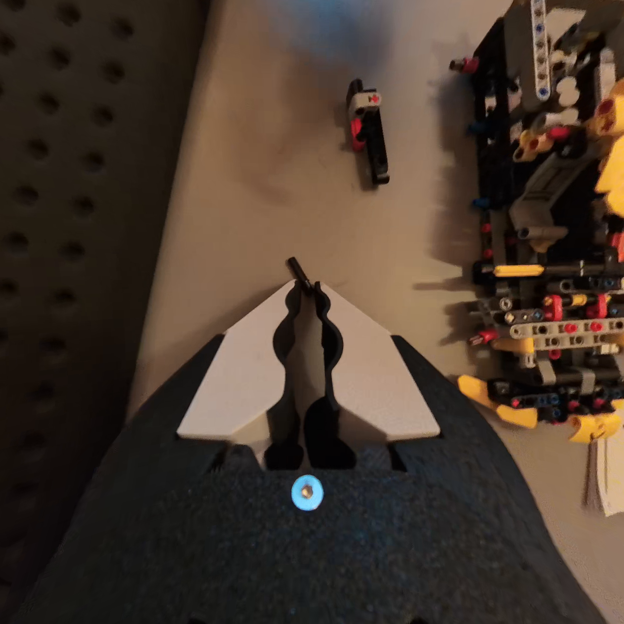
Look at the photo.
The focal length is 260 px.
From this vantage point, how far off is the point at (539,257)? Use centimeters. 16.4
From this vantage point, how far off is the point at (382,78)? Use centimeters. 16.3
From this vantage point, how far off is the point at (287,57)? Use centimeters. 15.6
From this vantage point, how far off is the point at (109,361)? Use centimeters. 12.7
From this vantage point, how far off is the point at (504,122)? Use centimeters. 14.9
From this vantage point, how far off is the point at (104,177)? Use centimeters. 12.2
